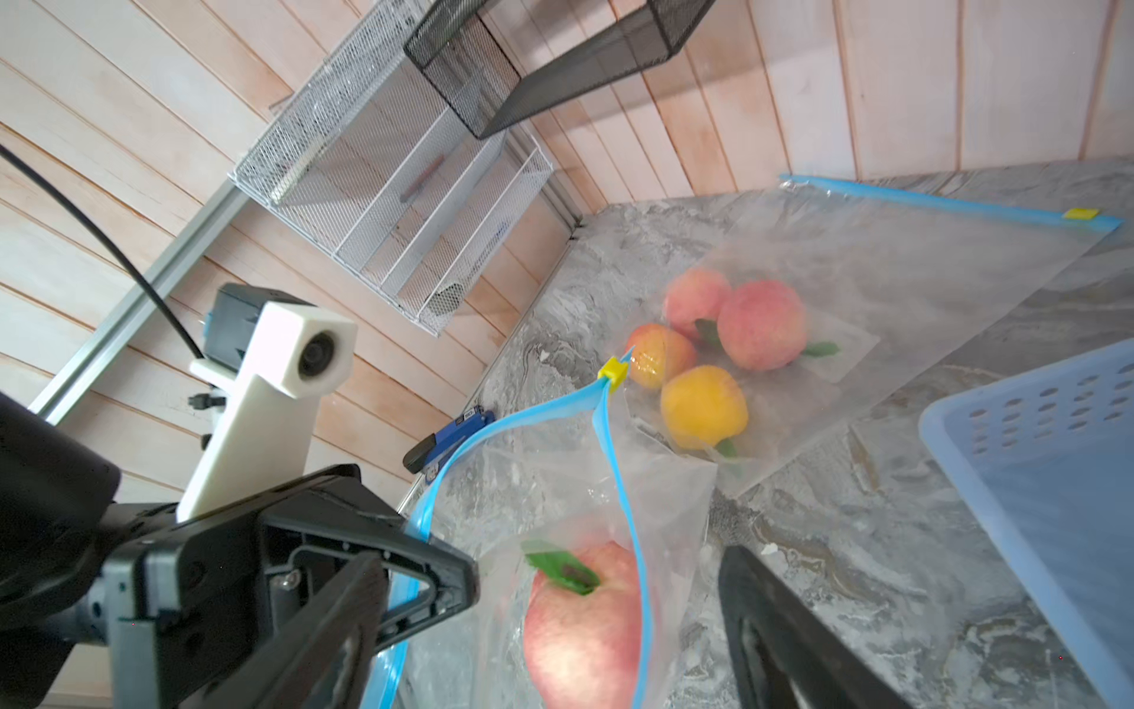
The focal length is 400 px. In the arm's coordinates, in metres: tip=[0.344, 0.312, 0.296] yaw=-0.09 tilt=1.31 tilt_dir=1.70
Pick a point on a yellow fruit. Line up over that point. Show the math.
Yellow fruit: pixel (703, 397)
Where the gripper would land: (824, 698)
Error right in the image ≈ -0.002 m
Error up in the image ≈ 0.185 m
Image right, in the arm's axes = (cos(yaw), sin(yaw)) = (cos(-0.09), sin(-0.09)) = (0.996, -0.090)
Image up, in the arm's axes = (-sin(yaw), cos(yaw)) = (0.090, 0.996)
Move = error right × image right + error up × image up = -0.002 × (0.996, -0.090) + 0.185 × (0.090, 0.996) = (0.015, 0.184) m
New position = tip + move = (0.344, 0.312) + (0.015, 0.184) = (0.359, 0.496) m
Length of the move = √(0.015² + 0.184²) = 0.185 m
Lined up to begin with (within 0.02 m)? 0.185 ≥ 0.02, so no
